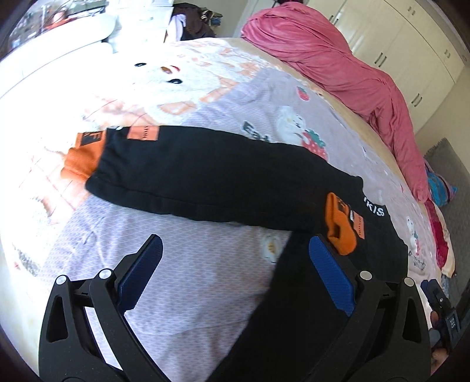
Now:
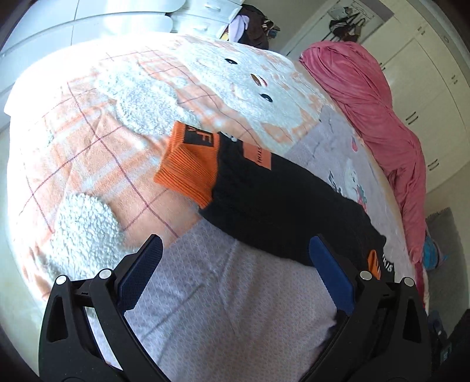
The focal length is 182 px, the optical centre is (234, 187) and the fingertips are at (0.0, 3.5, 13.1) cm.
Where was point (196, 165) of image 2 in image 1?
[83, 157]
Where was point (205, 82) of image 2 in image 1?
[109, 92]
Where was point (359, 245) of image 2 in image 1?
[311, 191]
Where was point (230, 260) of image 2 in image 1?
[104, 221]
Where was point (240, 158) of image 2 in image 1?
[122, 141]
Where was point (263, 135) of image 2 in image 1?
[157, 115]
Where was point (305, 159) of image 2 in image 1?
[209, 119]
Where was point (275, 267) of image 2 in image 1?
[152, 224]
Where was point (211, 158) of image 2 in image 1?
[98, 149]
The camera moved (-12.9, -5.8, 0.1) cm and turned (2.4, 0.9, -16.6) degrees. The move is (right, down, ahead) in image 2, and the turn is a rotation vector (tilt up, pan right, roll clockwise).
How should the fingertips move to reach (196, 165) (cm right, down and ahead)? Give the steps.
Same point in image 1: (83, 157)
Lens distortion: too large to triangulate
Depth ≈ 15.4 cm
Right of the camera = (x − centre x) × depth ÷ focal length = (196 − 234) × 15.4 ÷ 182 = -3.2 cm
Down from the camera = (y − centre y) × depth ÷ focal length = (165 − 187) × 15.4 ÷ 182 = -1.9 cm
Offset = (right, down, depth) − fingertips = (-3.2, -1.9, 15.4) − (0.0, 3.5, 13.1) = (-3.2, -5.4, 2.3) cm
Would closing now pinch that exact spot? no
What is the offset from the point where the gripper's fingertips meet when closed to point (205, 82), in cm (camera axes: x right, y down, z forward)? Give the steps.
Same point in image 1: (109, 92)
Lens distortion: too large to triangulate
Depth ≈ 24.0 cm
Right of the camera ≈ -4.5 cm
Down from the camera ≈ -16.1 cm
Offset = (right, down, depth) − fingertips = (-4.5, -16.1, 24.0) − (0.0, 3.5, 13.1) = (-4.5, -19.6, 10.9) cm
Would closing now pinch that exact spot? no
